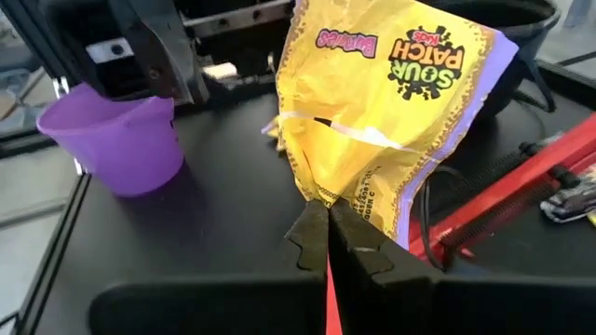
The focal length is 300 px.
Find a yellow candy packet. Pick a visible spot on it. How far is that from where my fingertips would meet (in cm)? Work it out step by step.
Where the fingertips would meet: at (326, 218), depth ≈ 10.9 cm
Yellow candy packet: at (391, 93), depth ≈ 10.4 cm
Forward = object depth - fingertip depth = 10.4 - 10.9 = -0.5 cm
Right of the fingertips ≈ 2.2 cm
Down from the fingertips ≈ -4.4 cm
Total distance = √(forward² + right² + down²) = √((-0.5)² + 2.2² + (-4.4)²) = 4.9 cm
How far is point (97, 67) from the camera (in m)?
0.162
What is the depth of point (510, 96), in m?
0.382
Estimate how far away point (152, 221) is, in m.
0.367
